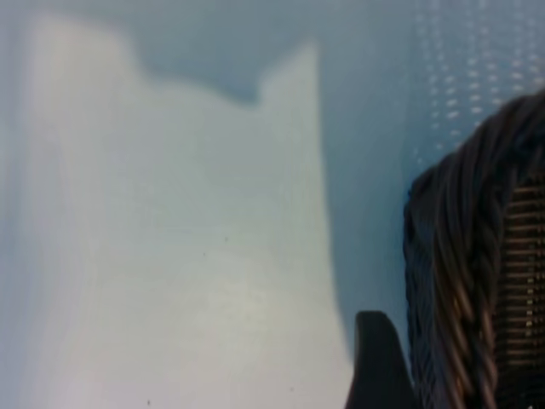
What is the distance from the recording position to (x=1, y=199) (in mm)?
171
